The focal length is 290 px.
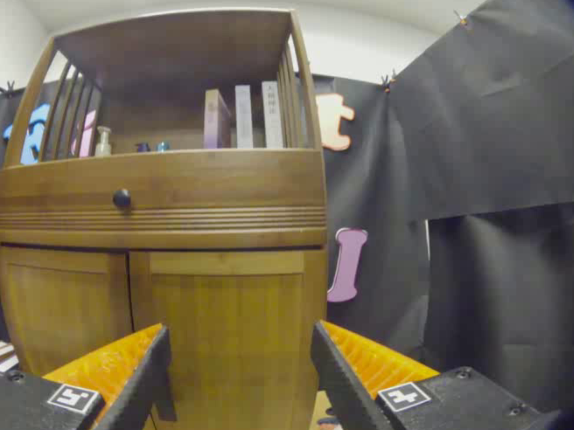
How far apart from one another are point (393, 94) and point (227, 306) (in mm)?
1299

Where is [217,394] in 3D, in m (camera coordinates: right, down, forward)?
(-0.091, 0.311, 0.335)

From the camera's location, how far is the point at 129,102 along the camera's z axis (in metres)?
0.702

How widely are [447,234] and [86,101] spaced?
123.6 cm

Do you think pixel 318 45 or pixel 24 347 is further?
pixel 318 45

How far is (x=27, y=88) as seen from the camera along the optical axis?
323mm

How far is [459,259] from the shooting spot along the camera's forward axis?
792mm

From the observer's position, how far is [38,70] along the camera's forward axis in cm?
33.7

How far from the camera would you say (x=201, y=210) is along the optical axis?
33.9 cm

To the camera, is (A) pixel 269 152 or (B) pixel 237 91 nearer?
(A) pixel 269 152

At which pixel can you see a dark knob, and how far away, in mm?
(122,199), 310 mm

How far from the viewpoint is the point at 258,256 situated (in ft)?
1.169

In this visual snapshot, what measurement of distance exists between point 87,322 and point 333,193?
92.9 centimetres

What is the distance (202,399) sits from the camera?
331 mm

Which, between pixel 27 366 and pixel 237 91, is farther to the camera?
pixel 237 91

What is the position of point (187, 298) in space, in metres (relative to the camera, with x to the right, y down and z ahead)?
(-0.128, 0.126, 0.339)

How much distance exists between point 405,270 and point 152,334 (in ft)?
3.557

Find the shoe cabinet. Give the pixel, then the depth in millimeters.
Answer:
(162, 246), 321 millimeters

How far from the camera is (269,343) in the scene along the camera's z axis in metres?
0.356
